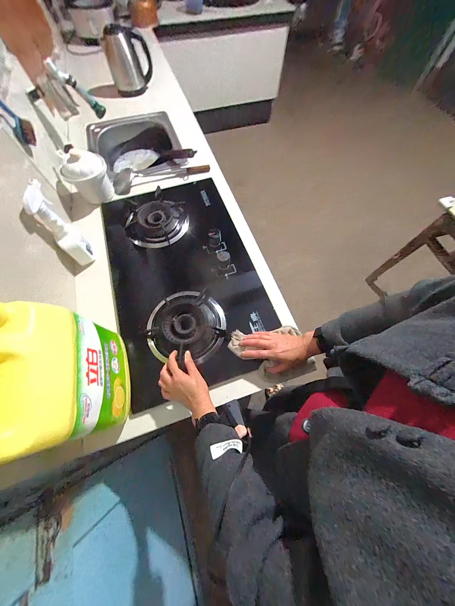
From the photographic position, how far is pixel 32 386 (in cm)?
30.4

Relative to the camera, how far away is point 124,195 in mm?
920

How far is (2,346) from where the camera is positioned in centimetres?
29.7

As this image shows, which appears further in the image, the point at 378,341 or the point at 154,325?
the point at 154,325

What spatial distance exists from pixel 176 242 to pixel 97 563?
1.02 metres

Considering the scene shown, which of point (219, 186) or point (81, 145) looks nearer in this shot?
point (219, 186)

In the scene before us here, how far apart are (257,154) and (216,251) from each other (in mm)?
304

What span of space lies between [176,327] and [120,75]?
98.08 inches

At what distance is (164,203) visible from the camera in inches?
31.66

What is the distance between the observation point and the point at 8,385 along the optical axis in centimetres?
28.6

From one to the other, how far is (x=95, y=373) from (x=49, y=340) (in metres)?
0.10

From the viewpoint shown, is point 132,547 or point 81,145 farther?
point 81,145

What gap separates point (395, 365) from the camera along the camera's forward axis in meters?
0.21

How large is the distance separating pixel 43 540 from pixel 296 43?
0.92 m

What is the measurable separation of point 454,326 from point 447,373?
0.07 m

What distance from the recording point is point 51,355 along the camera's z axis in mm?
337

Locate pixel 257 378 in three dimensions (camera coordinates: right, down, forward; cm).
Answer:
(7.9, 20.1, 54.9)

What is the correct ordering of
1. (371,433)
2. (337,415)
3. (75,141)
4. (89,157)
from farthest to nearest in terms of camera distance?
1. (75,141)
2. (89,157)
3. (337,415)
4. (371,433)

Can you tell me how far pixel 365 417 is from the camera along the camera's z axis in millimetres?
193

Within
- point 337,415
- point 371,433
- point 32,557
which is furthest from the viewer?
point 32,557

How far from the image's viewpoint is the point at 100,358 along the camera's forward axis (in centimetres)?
42.3

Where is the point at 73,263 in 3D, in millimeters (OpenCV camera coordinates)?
(-545, -141, 735)

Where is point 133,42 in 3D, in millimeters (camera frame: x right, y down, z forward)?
(-752, -2096, 1665)
